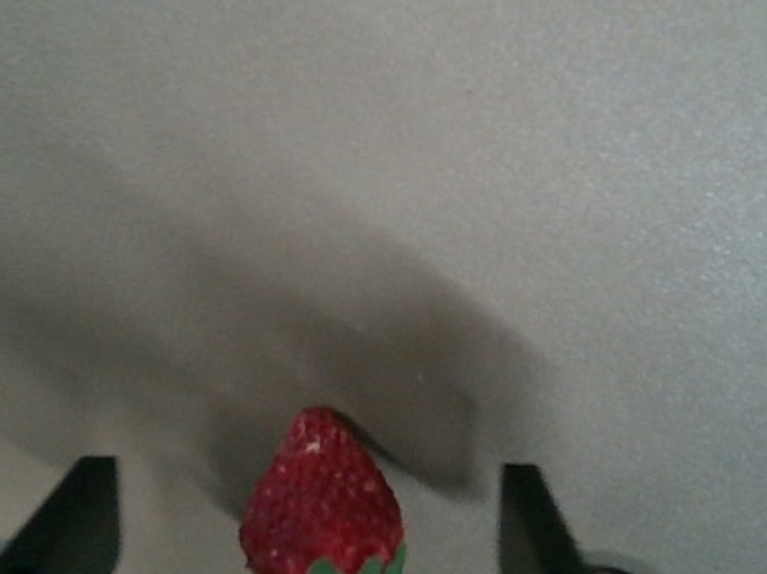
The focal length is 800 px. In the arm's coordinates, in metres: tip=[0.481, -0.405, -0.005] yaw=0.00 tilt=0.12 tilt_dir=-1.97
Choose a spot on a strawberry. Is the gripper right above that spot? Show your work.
Strawberry: pixel (323, 540)
Where the gripper would land: (309, 520)
Offset right in the image ≈ 0.006 m
Offset up in the image ≈ 0.014 m, ignoring height (the point only appears below the landing spot because of the viewpoint)
Image right, in the arm's axes = (cos(yaw), sin(yaw)) = (cos(0.00), sin(0.00)) = (1.000, 0.000)
Image up, in the arm's axes = (-sin(yaw), cos(yaw)) = (0.000, 1.000)
Move = offset right × image right + offset up × image up = 0.006 × (1.000, 0.000) + 0.014 × (0.000, 1.000) = (0.006, 0.014) m
Target = tip + move = (0.481, -0.405) + (0.006, 0.014) = (0.487, -0.391) m
Distance to move = √(0.006² + 0.014²) = 0.015 m
Lined up (within 0.02 m)? 0.015 < 0.02, so yes
